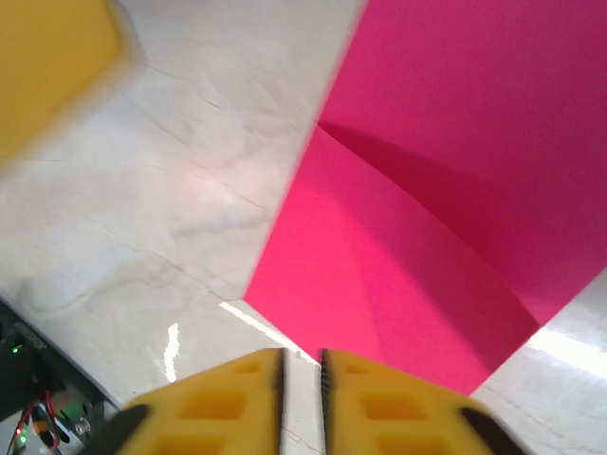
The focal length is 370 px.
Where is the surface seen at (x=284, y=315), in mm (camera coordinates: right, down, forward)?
(-7, 38, 166)

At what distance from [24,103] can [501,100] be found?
10.9cm

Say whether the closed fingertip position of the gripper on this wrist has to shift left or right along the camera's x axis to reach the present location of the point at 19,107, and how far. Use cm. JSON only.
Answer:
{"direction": "left", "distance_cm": 4.8}

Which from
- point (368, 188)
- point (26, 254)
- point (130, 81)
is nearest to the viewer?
point (368, 188)

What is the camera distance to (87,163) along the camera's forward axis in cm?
21.5

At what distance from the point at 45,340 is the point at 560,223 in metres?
0.396

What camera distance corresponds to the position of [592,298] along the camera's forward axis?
0.102m

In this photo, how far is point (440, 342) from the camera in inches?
5.09

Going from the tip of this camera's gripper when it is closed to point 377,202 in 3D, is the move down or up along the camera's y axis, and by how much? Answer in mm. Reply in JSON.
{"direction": "up", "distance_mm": 44}

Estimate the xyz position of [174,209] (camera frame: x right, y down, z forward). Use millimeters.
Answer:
(-62, -9, 185)

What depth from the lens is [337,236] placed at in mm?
140

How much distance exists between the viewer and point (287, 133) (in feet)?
0.455

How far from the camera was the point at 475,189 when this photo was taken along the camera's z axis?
11.0 centimetres

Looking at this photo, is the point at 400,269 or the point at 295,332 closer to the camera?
the point at 400,269

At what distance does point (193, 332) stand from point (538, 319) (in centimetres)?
16.4

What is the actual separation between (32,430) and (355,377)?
0.425 m

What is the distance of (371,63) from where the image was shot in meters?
0.116

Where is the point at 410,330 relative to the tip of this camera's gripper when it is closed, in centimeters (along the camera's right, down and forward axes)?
(3.9, 0.2, 4.2)

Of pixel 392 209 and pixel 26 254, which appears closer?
pixel 392 209

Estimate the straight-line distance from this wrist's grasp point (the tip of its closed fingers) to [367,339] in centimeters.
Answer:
5.9

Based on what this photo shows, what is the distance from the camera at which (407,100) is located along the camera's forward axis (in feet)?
0.371

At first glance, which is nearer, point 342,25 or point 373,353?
point 342,25

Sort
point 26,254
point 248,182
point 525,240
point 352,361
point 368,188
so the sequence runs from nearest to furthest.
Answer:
point 352,361, point 525,240, point 368,188, point 248,182, point 26,254

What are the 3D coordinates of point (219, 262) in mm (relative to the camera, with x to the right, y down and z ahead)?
(-38, 16, 179)

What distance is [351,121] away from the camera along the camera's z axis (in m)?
0.124
